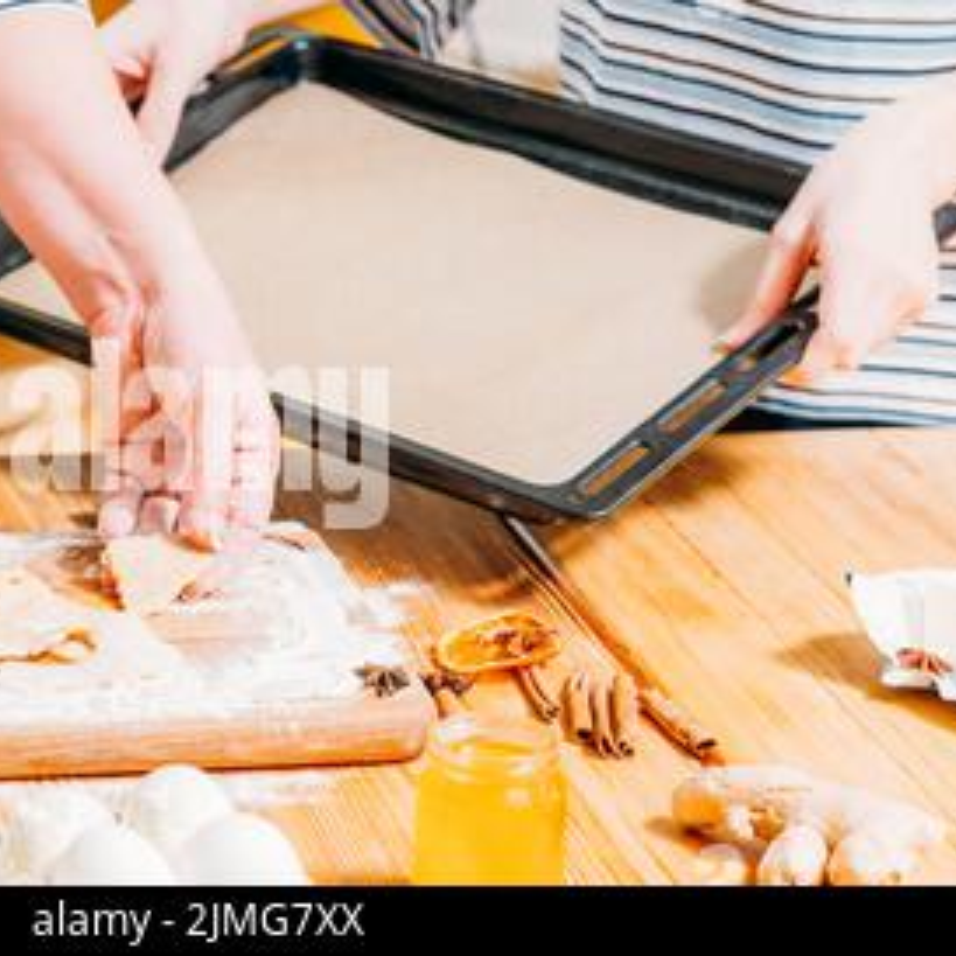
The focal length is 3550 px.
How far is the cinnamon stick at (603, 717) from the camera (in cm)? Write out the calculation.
Edge pixels: (603, 679), (607, 756)
Actual size ≈ 3.3 cm
Size in the image = sqrt((607 - 603)^2 + (756 - 679)^2) = 77 px
Distance = focal length * actual size / size in the image = 3550 * 3.3 / 77 = 152.1 cm
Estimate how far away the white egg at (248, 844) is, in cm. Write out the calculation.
Edge pixels: (171, 860), (301, 860)
Actual size ≈ 4.8 cm
Size in the image = 301 - 171 = 130 px
Distance = focal length * actual size / size in the image = 3550 * 4.8 / 130 = 131.1 cm
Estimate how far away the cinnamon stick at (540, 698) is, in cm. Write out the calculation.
Edge pixels: (521, 667), (556, 722)
Actual size ≈ 2.9 cm
Size in the image = sqrt((556 - 521)^2 + (722 - 667)^2) = 65 px
Distance = focal length * actual size / size in the image = 3550 * 2.9 / 65 = 158.4 cm
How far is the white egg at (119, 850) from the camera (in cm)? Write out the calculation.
Edge pixels: (46, 876), (175, 876)
Actual size ≈ 4.7 cm
Size in the image = 175 - 46 = 129 px
Distance = focal length * actual size / size in the image = 3550 * 4.7 / 129 = 129.3 cm
